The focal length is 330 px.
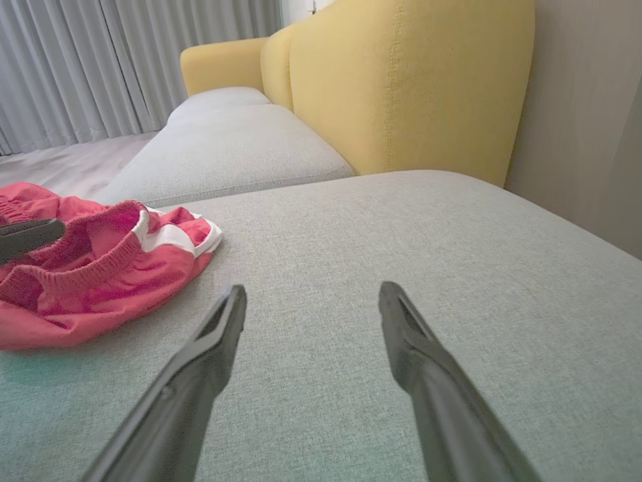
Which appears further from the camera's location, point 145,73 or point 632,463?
point 145,73

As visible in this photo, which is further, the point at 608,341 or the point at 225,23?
the point at 225,23

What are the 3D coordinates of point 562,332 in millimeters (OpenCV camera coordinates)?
(168, 63, 227)

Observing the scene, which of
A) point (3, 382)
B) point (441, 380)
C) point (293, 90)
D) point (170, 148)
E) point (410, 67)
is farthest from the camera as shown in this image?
point (293, 90)

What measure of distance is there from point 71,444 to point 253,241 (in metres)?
0.218

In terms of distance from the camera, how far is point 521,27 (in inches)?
23.90

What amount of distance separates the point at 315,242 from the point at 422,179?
253 mm

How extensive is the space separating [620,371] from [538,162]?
1.952 ft

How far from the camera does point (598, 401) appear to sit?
183mm

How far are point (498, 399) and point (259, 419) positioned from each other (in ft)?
0.459

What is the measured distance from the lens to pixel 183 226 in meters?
0.311

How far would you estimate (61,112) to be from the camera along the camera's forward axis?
3096 millimetres

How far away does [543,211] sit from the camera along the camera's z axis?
15.63 inches

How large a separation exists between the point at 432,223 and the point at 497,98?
0.440 meters

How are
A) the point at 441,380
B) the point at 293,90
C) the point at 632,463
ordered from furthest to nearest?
the point at 293,90, the point at 632,463, the point at 441,380

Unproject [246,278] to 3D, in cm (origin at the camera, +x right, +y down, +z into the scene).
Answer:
(-6.6, 3.3, 28.5)

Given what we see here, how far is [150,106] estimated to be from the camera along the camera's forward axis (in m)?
3.281

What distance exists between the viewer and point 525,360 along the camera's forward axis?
20.9 centimetres

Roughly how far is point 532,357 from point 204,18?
3801 millimetres

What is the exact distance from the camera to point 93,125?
3206 mm

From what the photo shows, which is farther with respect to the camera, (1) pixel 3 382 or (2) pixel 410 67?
(2) pixel 410 67

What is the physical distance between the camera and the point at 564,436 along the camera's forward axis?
0.549 feet

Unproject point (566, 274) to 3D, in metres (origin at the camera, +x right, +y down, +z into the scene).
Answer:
(0.207, 0.028, 0.280)
